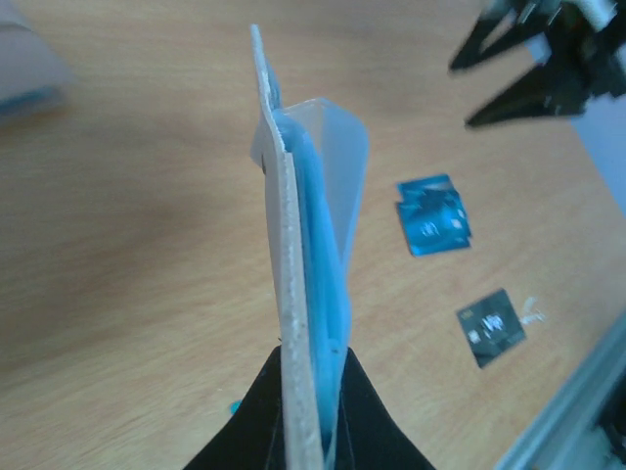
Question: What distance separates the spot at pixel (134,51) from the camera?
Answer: roughly 27.7 cm

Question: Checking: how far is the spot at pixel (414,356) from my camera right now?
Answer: roughly 30.6 cm

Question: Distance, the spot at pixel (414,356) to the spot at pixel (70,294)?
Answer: roughly 24.5 cm

